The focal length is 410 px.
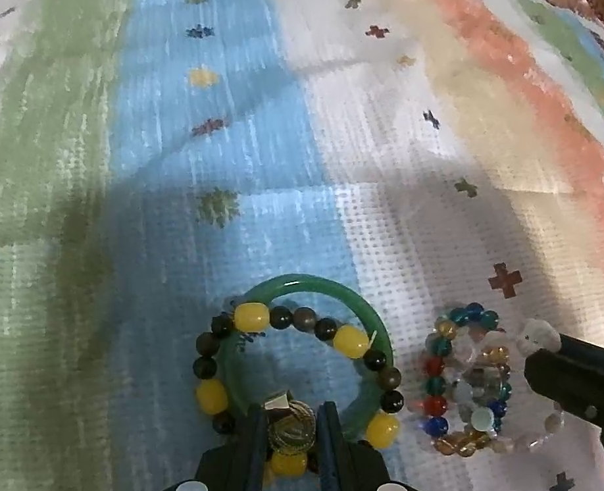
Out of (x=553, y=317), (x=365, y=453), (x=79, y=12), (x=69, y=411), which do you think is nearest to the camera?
(x=365, y=453)

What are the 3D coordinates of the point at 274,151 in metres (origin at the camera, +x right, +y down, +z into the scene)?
(-0.014, -0.051, 0.215)

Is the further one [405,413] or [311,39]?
[311,39]

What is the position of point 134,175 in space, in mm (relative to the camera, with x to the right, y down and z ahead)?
(-86, -39, 198)

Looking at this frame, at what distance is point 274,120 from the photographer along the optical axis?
22.6 cm

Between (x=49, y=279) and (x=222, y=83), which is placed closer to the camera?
(x=49, y=279)

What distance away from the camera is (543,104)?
1.039 ft

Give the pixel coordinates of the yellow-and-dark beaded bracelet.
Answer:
(349, 341)

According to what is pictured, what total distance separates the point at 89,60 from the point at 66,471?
0.862ft

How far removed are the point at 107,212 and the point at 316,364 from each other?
12.5 cm

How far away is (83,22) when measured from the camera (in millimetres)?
268

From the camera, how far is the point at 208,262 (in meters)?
0.180

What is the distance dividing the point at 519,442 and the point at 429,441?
0.051 meters

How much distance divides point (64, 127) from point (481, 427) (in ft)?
0.919

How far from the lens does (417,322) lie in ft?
0.594

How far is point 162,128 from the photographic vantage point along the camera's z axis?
0.713ft

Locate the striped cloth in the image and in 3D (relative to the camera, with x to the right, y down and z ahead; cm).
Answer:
[20, 212], at (-14.8, -2.4, 17.7)

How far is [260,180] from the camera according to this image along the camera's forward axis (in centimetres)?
20.5

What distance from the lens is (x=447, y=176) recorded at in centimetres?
22.9
